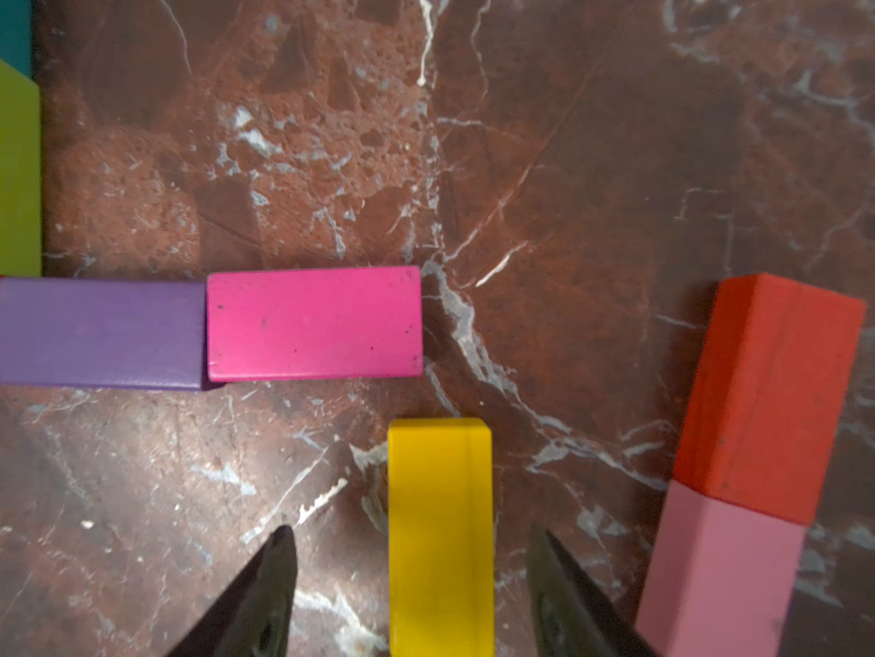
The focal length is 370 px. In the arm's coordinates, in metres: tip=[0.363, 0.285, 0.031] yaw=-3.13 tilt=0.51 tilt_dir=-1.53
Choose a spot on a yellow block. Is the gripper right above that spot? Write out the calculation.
Yellow block: pixel (439, 568)
Going straight down, the gripper lands at: (411, 527)
Error right in the picture ≈ 0.008 m
Error up in the picture ≈ -0.010 m
Picture right, in the arm's axes = (cos(yaw), sin(yaw)) = (cos(-3.13), sin(-3.13)) = (-1.000, -0.012)
Picture up, in the arm's axes = (-sin(yaw), cos(yaw)) = (0.012, -1.000)
Move = error right × picture right + error up × picture up = 0.008 × (-1.000, -0.012) + (-0.010) × (0.012, -1.000) = (-0.008, 0.010) m
Goal = tip + move = (0.363, 0.285) + (-0.008, 0.010) = (0.355, 0.295) m
Length of the move = √((-0.008)² + 0.010²) = 0.013 m
Lined up (within 0.02 m)? 0.013 < 0.02, so yes
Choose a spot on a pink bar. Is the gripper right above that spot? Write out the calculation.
Pink bar: pixel (720, 580)
Going straight down, the gripper lands at: (411, 527)
Error right in the picture ≈ 0.084 m
Error up in the picture ≈ -0.012 m
Picture right, in the arm's axes = (cos(yaw), sin(yaw)) = (cos(-3.13), sin(-3.13)) = (-1.000, -0.012)
Picture up, in the arm's axes = (-sin(yaw), cos(yaw)) = (0.012, -1.000)
Move = error right × picture right + error up × picture up = 0.084 × (-1.000, -0.012) + (-0.012) × (0.012, -1.000) = (-0.084, 0.011) m
Goal = tip + move = (0.363, 0.285) + (-0.084, 0.011) = (0.279, 0.296) m
Length of the move = √((-0.084)² + 0.011²) = 0.085 m
Lined up (within 0.02 m)? 0.085 ≥ 0.02, so no
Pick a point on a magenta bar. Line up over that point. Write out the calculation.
Magenta bar: pixel (315, 322)
Going straight down, the gripper lands at: (411, 527)
Error right in the picture ≈ -0.027 m
Error up in the picture ≈ 0.052 m
Picture right, in the arm's axes = (cos(yaw), sin(yaw)) = (cos(-3.13), sin(-3.13)) = (-1.000, -0.012)
Picture up, in the arm's axes = (-sin(yaw), cos(yaw)) = (0.012, -1.000)
Move = error right × picture right + error up × picture up = -0.027 × (-1.000, -0.012) + 0.052 × (0.012, -1.000) = (0.028, -0.052) m
Goal = tip + move = (0.363, 0.285) + (0.028, -0.052) = (0.391, 0.233) m
Length of the move = √(0.028² + (-0.052)²) = 0.059 m
Already lined up (within 0.02 m)? 0.059 ≥ 0.02, so no
